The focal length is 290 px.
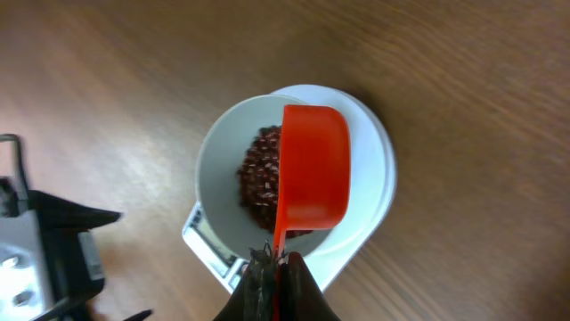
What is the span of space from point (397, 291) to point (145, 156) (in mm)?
329

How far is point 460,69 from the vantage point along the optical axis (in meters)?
0.233

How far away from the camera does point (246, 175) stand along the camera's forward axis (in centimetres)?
25.6

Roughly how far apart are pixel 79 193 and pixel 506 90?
0.534 meters

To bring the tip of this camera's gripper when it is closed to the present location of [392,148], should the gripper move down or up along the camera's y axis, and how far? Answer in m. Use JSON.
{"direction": "up", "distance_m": 0.045}

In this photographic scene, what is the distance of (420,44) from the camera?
24.7 centimetres

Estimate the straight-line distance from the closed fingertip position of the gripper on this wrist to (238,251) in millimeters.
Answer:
126

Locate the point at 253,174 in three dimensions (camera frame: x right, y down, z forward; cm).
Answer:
(-2.5, 1.3, 25.2)

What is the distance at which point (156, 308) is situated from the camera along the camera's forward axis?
35.5 cm

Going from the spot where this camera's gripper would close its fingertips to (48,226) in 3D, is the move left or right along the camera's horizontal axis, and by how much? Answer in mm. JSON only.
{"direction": "left", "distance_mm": 130}

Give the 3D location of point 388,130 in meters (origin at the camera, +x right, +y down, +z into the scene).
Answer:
(0.093, -0.026, 0.253)

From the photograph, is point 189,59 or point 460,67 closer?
point 460,67

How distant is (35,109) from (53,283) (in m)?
0.501

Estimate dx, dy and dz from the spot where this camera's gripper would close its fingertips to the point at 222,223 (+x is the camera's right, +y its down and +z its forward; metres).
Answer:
(-0.048, 0.015, 0.134)

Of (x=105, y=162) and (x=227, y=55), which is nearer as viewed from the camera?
(x=227, y=55)

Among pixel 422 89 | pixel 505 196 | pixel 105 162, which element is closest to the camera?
pixel 505 196

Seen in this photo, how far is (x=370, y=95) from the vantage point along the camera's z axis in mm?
262

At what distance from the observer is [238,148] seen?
25.2 centimetres

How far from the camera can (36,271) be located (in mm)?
146

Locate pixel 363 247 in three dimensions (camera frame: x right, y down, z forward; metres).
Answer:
(0.072, 0.078, 0.256)

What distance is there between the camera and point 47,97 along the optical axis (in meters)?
0.488

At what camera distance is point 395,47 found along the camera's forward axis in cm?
25.5

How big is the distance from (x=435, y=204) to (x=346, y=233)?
3.06 inches

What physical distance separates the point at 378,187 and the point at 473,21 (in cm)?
15.6

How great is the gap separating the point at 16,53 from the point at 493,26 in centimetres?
74.6

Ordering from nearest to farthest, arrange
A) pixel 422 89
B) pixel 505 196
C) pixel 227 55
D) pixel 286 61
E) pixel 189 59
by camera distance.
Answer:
pixel 505 196, pixel 422 89, pixel 286 61, pixel 227 55, pixel 189 59

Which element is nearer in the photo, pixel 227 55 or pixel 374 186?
pixel 374 186
